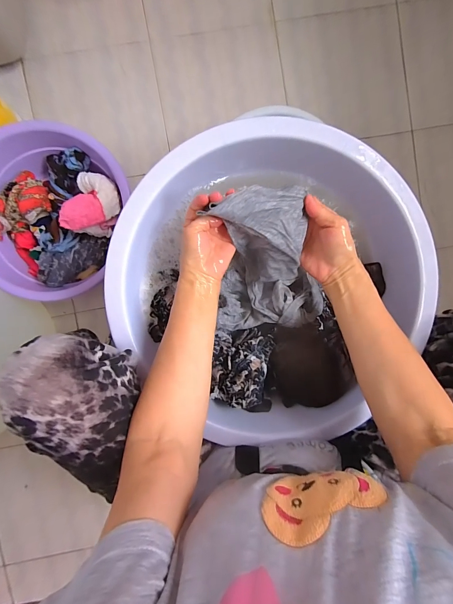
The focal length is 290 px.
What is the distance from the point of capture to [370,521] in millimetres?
206

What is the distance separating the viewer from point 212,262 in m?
0.37

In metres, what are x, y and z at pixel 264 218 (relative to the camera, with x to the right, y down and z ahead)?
(0.044, -0.098, 0.341)

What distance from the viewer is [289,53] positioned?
70.1cm

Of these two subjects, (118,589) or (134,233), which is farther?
(134,233)

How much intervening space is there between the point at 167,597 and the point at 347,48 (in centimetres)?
102.9

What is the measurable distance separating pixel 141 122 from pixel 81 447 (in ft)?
2.29

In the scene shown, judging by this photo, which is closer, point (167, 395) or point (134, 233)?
point (167, 395)

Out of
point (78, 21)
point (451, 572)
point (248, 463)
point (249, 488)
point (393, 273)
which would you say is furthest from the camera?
point (78, 21)

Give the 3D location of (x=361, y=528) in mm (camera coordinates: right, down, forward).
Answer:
(94, 157, 202)

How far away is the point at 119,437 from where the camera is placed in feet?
0.98

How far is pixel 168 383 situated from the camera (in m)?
0.31

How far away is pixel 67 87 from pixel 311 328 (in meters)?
0.77

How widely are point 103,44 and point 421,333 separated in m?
0.88

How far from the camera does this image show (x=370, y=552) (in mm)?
183

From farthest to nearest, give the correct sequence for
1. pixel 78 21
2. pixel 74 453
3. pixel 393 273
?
pixel 78 21, pixel 393 273, pixel 74 453

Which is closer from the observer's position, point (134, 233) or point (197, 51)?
point (134, 233)

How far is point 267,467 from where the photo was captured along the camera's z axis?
0.35 meters

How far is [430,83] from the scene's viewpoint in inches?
28.83

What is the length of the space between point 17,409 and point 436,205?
0.94 meters

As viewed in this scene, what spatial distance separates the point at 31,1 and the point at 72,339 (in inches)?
33.69

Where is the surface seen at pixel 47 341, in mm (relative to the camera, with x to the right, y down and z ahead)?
(-175, 39, 285)

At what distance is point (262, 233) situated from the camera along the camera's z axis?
13.41 inches
